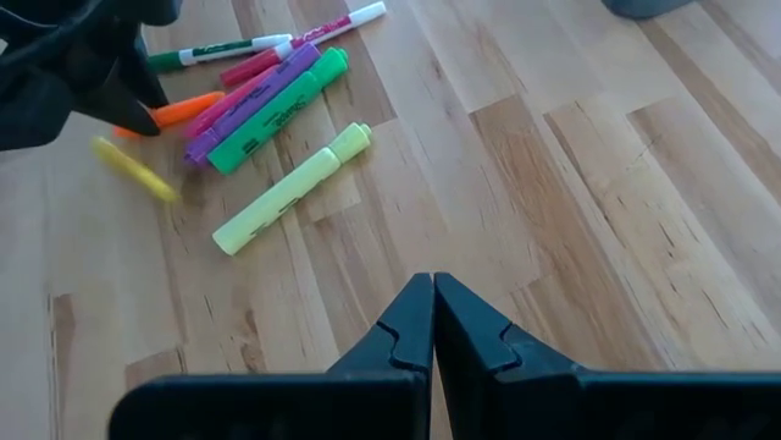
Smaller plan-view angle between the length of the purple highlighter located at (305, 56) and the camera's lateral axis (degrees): 45
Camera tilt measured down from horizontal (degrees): 70
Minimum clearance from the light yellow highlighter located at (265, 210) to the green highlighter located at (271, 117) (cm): 3.4
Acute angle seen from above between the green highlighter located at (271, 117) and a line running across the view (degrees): 44
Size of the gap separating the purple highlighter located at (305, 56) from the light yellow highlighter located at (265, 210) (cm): 5.1
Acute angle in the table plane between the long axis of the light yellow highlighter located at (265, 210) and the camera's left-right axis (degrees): 40
